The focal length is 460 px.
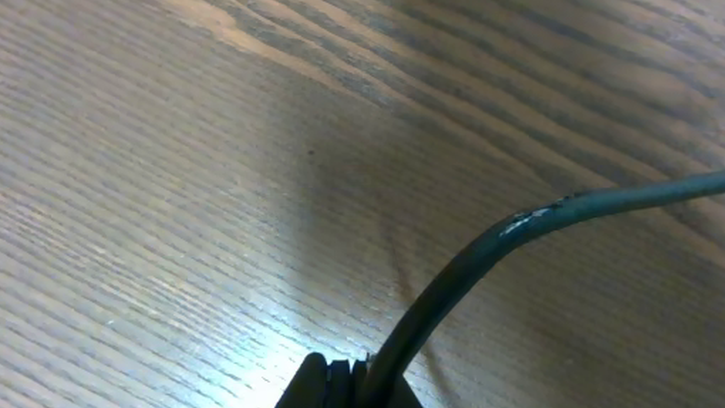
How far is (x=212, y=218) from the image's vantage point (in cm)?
17.2

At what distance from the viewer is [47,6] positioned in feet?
0.592

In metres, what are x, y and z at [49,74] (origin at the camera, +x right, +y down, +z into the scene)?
(-0.124, -0.051, 0.178)

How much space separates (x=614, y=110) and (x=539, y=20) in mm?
44

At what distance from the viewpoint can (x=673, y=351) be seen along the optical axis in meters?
0.166

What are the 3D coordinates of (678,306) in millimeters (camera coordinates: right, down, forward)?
(114, 37, 167)

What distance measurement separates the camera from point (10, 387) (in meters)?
0.168

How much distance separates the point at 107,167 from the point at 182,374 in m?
0.084

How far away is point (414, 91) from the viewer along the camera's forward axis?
175 millimetres

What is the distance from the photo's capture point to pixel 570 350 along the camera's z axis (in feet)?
0.546

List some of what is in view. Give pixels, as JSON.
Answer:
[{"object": "black cable", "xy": [533, 223]}]

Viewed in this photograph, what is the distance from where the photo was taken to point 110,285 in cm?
17.1

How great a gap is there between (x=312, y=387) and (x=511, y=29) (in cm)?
15.3

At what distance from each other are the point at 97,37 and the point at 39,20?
1.00 inches

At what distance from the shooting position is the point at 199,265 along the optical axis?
17.1cm
